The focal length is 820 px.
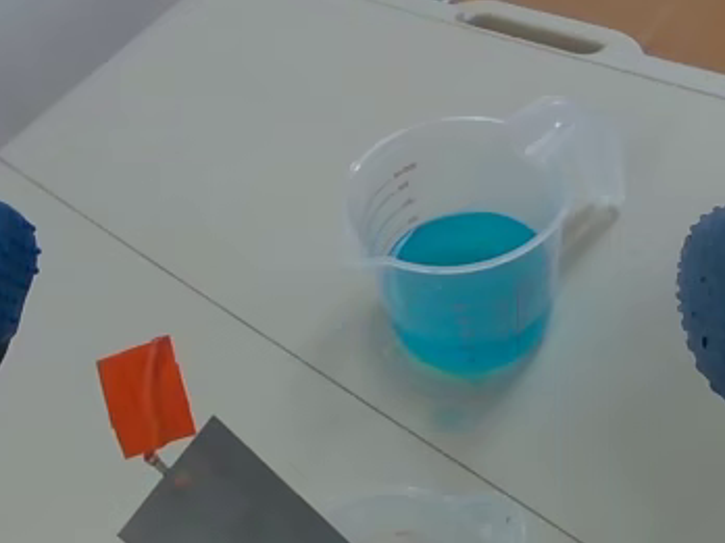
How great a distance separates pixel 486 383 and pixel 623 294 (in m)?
0.077

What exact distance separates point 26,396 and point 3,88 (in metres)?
0.383

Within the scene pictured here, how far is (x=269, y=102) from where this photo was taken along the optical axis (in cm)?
53.3

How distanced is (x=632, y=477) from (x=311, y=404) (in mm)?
139

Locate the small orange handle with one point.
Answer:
(146,398)

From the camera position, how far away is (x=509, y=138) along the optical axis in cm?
36.5

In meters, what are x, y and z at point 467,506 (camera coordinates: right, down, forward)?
(0.032, 0.073, 0.264)

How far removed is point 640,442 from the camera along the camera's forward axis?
1.135 feet

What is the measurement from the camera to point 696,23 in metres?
0.838

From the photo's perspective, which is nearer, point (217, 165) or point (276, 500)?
point (276, 500)

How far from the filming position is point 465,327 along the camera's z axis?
1.145 feet

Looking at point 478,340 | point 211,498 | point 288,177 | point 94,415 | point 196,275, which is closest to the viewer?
point 211,498

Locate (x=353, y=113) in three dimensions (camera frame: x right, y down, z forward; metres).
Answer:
(-0.006, -0.100, 0.510)

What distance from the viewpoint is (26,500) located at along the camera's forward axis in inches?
15.10

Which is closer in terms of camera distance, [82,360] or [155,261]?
[82,360]

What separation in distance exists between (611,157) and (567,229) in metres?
0.041

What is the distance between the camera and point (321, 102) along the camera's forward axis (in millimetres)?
522

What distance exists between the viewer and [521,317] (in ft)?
1.171
